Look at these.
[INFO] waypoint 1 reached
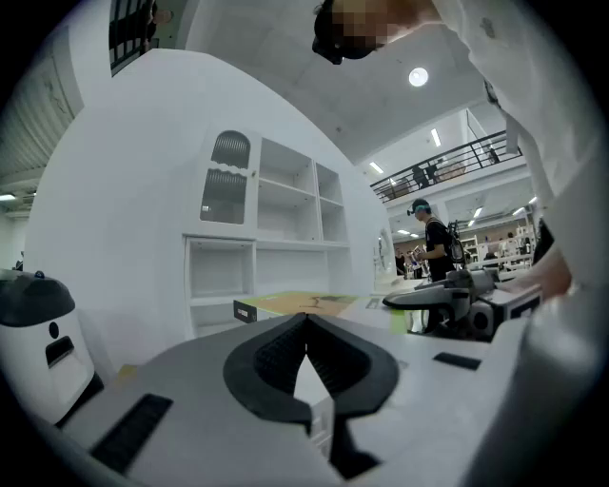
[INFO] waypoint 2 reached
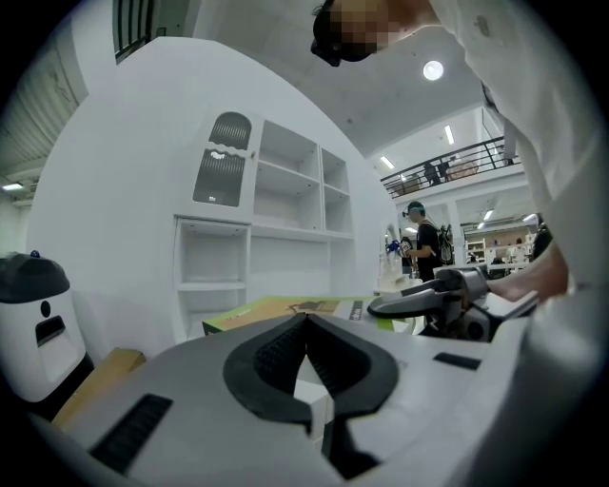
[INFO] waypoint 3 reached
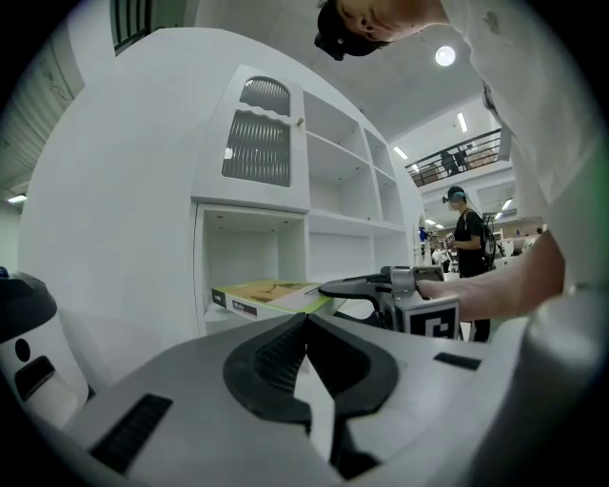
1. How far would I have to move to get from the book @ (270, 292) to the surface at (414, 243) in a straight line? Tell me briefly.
Straight-line distance, the book @ (270, 292) to the surface at (414, 243): 181.3 cm.
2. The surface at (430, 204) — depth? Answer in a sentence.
The surface at (430, 204) lies at roughly 333.9 cm from the camera.
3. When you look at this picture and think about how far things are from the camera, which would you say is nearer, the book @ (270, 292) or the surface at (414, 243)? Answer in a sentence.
Between the surface at (414, 243) and the book @ (270, 292), the nearer to the camera turns out to be the book @ (270, 292).
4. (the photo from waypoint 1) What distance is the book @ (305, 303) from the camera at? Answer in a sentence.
The camera is separated from the book @ (305, 303) by 21.4 cm.
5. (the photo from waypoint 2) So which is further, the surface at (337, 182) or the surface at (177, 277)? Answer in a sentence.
Of the surface at (337, 182) and the surface at (177, 277), the camera is farther from the surface at (337, 182).
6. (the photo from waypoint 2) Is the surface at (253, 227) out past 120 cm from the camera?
no
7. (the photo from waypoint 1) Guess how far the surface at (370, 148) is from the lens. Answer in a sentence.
The distance between the lens and the surface at (370, 148) is 437.6 cm.
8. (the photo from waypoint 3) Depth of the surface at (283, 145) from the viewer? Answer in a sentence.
Relative to the camera, the surface at (283, 145) sits at a depth of 38.4 cm.
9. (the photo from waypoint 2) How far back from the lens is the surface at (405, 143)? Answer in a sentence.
Measured from the camera, the surface at (405, 143) is 373.2 cm away.
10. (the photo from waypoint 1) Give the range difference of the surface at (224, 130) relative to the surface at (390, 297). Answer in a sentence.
Relative to the camera, the surface at (224, 130) is deeper than the surface at (390, 297) by 41.9 cm.
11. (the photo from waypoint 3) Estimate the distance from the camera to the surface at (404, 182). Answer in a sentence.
Relative to the camera, the surface at (404, 182) sits at a depth of 157.1 cm.
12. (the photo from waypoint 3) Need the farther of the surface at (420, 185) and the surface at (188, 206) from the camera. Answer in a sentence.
Measured from the camera, the farther of the surface at (420, 185) and the surface at (188, 206) is the surface at (420, 185).
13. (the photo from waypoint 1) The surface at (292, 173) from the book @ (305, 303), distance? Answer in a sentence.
The surface at (292, 173) and the book @ (305, 303) sit about 110.5 cm from each other.
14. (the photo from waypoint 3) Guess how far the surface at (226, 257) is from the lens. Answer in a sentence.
The distance between the lens and the surface at (226, 257) is 49.1 cm.
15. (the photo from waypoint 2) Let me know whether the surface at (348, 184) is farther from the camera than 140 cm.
no
